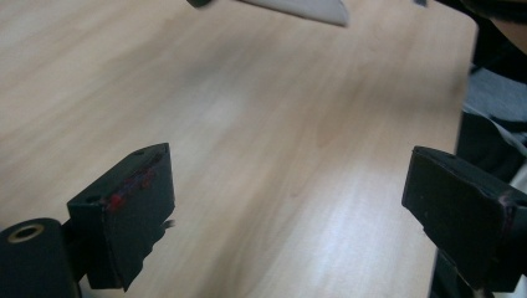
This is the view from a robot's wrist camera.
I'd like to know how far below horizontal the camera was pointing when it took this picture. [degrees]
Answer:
approximately 59 deg
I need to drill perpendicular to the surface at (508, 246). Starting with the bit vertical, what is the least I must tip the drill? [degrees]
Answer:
approximately 54 deg
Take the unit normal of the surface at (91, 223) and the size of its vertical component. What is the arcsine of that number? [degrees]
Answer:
approximately 43 deg
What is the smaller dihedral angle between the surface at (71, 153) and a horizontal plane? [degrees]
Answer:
approximately 0 deg
